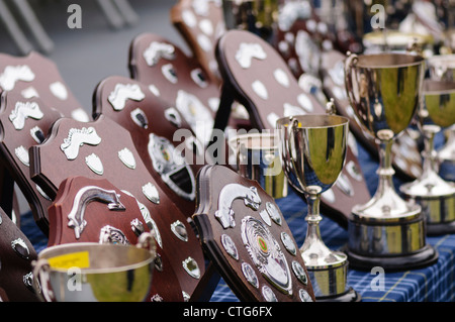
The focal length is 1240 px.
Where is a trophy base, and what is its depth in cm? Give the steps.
Position in the image: (388, 242)
Endpoints: (349, 241), (434, 248)
Apparent span = sqrt((434 - 349)^2 + (248 - 241)^2) = 85 px
Real span: about 12.5 cm
Distance from the camera = focal length * real span / apparent span = 1240 * 12.5 / 85 = 182.4 cm
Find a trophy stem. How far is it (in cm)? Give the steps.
Position in the image: (385, 167)
Endpoints: (381, 195), (386, 137)
Apparent span = sqrt((386 - 381)^2 + (195 - 137)^2) = 58 px
Real span: about 8.6 cm
Distance from the camera = focal length * real span / apparent span = 1240 * 8.6 / 58 = 183.9 cm
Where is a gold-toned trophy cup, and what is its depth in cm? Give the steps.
Position in the image: (385, 121)
Endpoints: (383, 55), (389, 269)
Apparent span = sqrt((389 - 383)^2 + (269 - 55)^2) = 214 px
Real span: about 31.4 cm
Distance from the camera = focal length * real span / apparent span = 1240 * 31.4 / 214 = 181.9 cm
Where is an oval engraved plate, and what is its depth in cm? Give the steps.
Position in the image: (266, 253)
Endpoints: (245, 217), (290, 294)
Apparent span = sqrt((290 - 245)^2 + (294 - 217)^2) = 89 px
Real span: about 10.5 cm
Distance from the camera = focal length * real span / apparent span = 1240 * 10.5 / 89 = 146.3 cm
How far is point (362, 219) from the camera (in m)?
1.83
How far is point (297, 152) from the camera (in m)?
1.60
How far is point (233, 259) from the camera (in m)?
1.40
